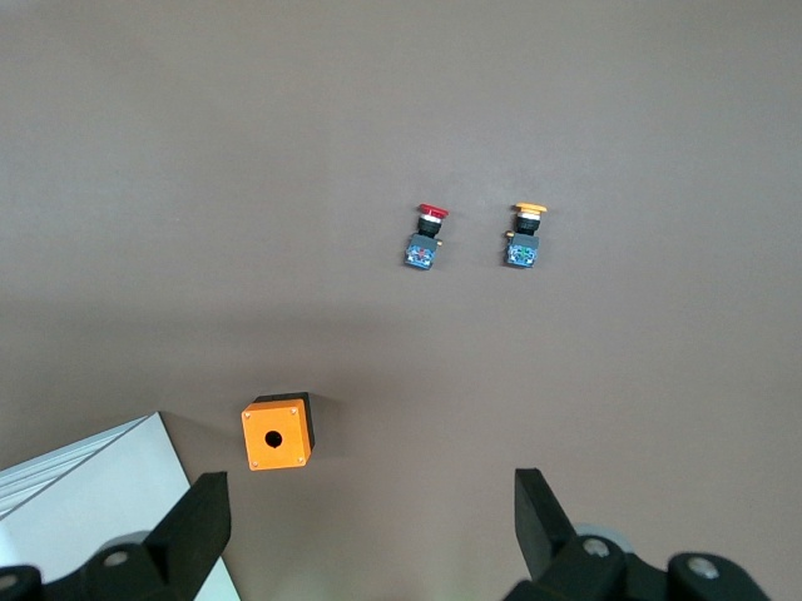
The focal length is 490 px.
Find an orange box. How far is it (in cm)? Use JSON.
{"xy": [277, 422], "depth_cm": 59.9}
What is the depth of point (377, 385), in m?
0.656
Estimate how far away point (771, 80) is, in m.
0.592
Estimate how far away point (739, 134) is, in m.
0.601
